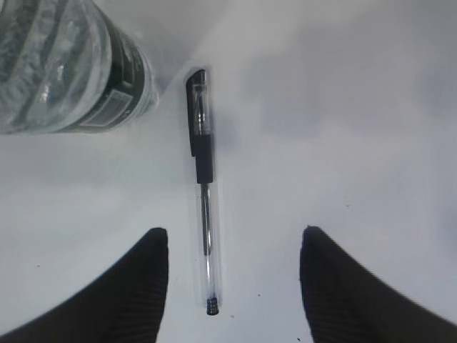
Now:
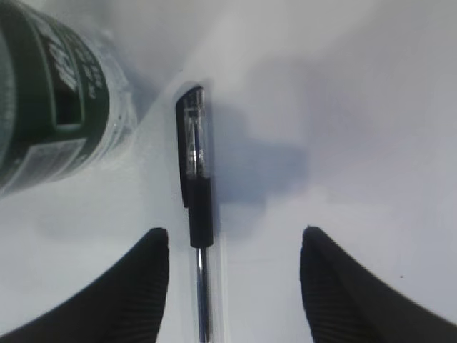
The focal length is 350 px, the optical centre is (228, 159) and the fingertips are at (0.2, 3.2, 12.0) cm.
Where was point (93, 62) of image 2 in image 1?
[135, 49]
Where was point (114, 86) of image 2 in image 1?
[146, 67]
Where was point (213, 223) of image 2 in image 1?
[213, 166]
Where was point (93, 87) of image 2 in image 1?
[137, 64]
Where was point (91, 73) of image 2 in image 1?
[135, 54]
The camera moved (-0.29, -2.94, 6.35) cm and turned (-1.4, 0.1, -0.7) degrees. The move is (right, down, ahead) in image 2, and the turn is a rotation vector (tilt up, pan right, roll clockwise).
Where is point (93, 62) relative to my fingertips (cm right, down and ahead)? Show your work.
In image 1: (135, 49)
Lens distortion: small
Without the rotation = (135, 49) rotated by (1.4, -0.1, 0.7) degrees = (135, 38)
Shift in x = 135 − 93 = 42 px
Pixels from centre = 135 − 228 = -93 px
Depth = (focal length × move right − pixels from centre × move ahead) ÷ shift = (350 × (-0.29) − (-93) × 6.35) ÷ 42 = (-101.5 − (-590.55)) ÷ 42 = 489.05 ÷ 42 = 11.6 cm
Right of the camera = (x − centre x) × depth ÷ focal length = (93 − 228) × 11.6 ÷ 350 = -4.5 cm
Down from the camera = (y − centre y) × depth ÷ focal length = (62 − 159) × 11.6 ÷ 350 = -3.2 cm
Offset = (right, down, depth) − fingertips = (-4.5, -3.2, 11.6) − (0.2, 3.2, 12.0) = (-4.7, -6.4, -0.4) cm
If I closed now, would that point be between the fingertips? no
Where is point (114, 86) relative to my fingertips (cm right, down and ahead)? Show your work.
In image 1: (146, 67)
Lens distortion: small
Without the rotation = (146, 67) rotated by (1.4, -0.1, 0.7) degrees = (146, 57)
Shift in x = 146 − 114 = 32 px
Pixels from centre = 146 − 228 = -82 px
Depth = (focal length × move right − pixels from centre × move ahead) ÷ shift = (350 × (-0.29) − (-82) × 6.35) ÷ 32 = (-101.5 − (-520.7)) ÷ 32 = 419.2 ÷ 32 = 13.1 cm
Right of the camera = (x − centre x) × depth ÷ focal length = (114 − 228) × 13.1 ÷ 350 = -4.3 cm
Down from the camera = (y − centre y) × depth ÷ focal length = (86 − 159) × 13.1 ÷ 350 = -2.7 cm
Offset = (right, down, depth) − fingertips = (-4.3, -2.7, 13.1) − (0.2, 3.2, 12.0) = (-4.5, -5.9, 1.1) cm
If I closed now, would that point be between the fingertips? no
